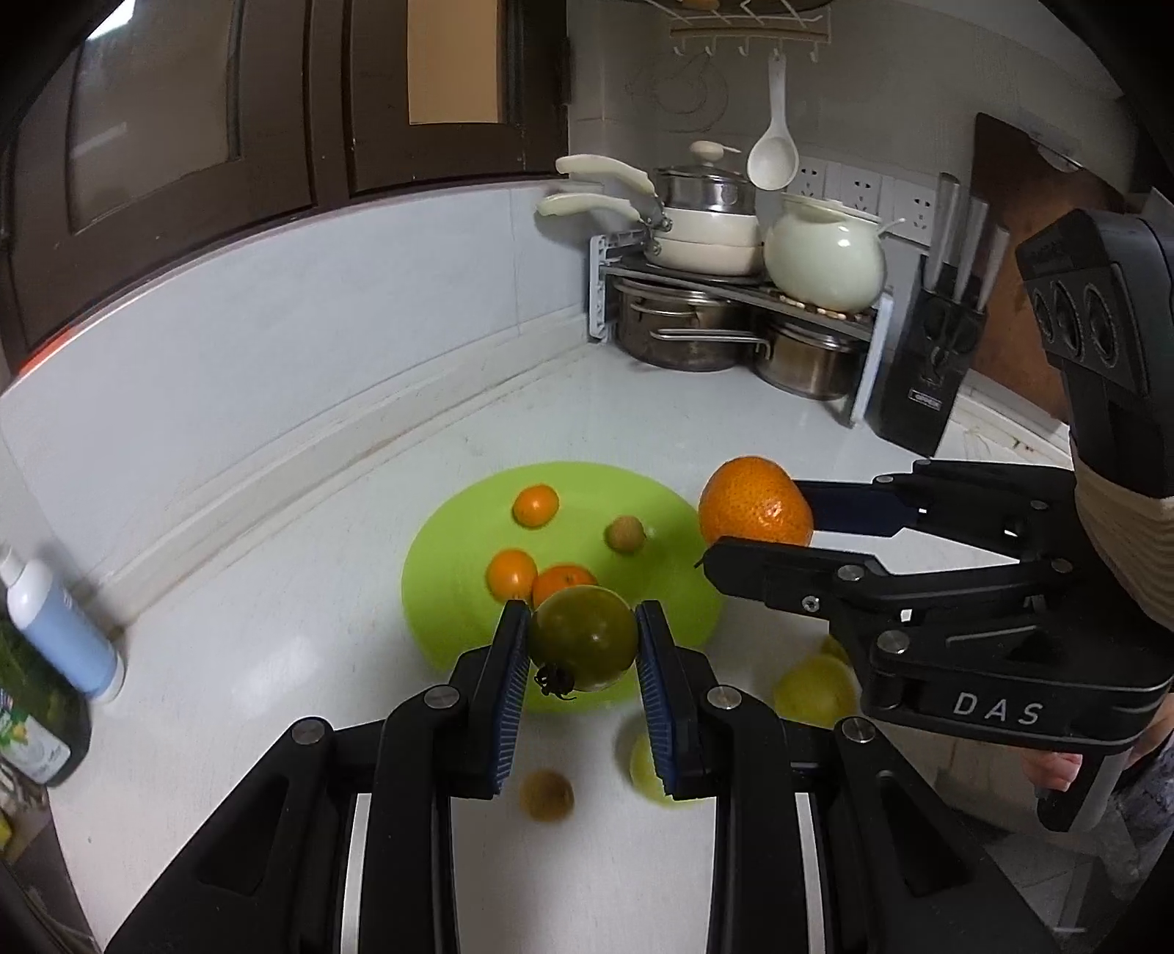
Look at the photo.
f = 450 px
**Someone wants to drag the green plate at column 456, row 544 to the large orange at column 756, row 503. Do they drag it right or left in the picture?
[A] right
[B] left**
[A] right

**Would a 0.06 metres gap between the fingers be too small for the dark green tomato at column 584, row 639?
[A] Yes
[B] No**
[B] No

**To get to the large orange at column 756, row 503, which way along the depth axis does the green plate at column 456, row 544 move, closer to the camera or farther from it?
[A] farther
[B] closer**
[B] closer

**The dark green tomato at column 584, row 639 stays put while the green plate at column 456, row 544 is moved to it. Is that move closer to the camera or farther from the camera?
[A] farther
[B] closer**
[B] closer

